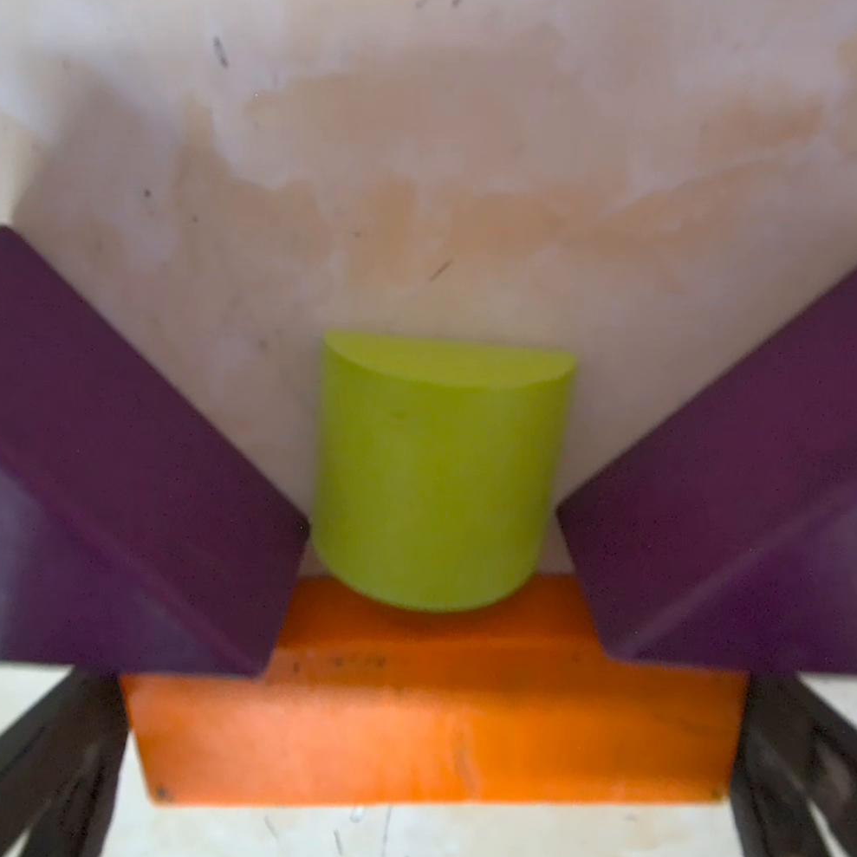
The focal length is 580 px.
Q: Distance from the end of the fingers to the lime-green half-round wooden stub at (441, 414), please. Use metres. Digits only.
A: 0.052
